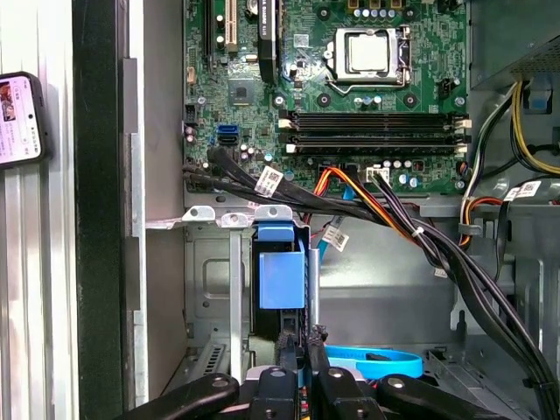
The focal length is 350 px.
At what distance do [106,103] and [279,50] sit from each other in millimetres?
142

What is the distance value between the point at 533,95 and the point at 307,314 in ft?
0.987

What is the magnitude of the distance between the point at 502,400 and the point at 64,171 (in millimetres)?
401

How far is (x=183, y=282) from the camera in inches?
12.06

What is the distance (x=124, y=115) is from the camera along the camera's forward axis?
144 mm

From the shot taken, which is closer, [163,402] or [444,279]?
[163,402]

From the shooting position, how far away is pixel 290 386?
10.4 centimetres

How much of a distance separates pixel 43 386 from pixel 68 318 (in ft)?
0.228

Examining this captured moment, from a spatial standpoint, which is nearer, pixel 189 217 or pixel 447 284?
pixel 189 217

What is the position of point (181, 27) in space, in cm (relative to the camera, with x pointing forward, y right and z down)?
(29.5, -8.5, -16.0)

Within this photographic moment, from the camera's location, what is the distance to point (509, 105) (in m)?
0.289

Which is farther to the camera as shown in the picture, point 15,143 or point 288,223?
point 15,143

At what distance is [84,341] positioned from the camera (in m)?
0.142

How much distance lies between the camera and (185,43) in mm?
294

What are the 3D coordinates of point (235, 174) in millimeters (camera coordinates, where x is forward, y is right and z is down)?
(241, -31, -27)

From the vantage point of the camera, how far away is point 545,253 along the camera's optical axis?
0.213 meters

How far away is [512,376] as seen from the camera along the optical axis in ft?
0.816

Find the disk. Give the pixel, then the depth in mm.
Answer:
(280, 278), 160 mm
